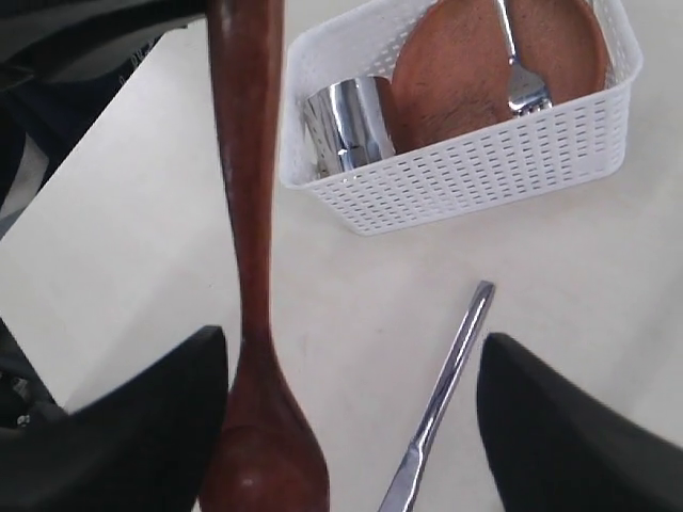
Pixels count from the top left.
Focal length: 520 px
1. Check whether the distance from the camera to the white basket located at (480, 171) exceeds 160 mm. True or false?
True
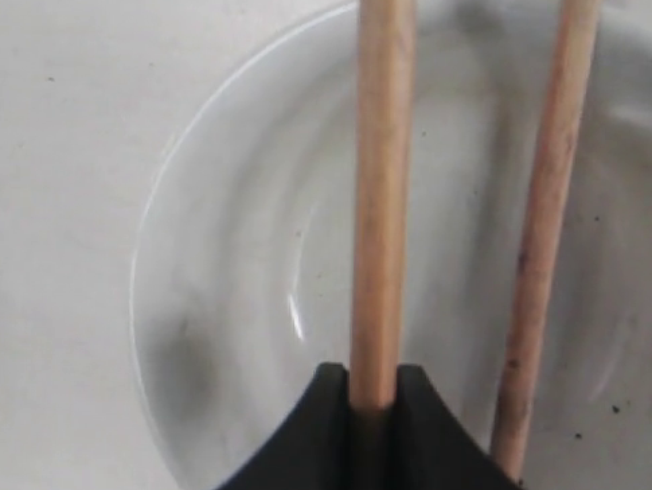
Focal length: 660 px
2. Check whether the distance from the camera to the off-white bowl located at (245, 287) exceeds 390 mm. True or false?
False
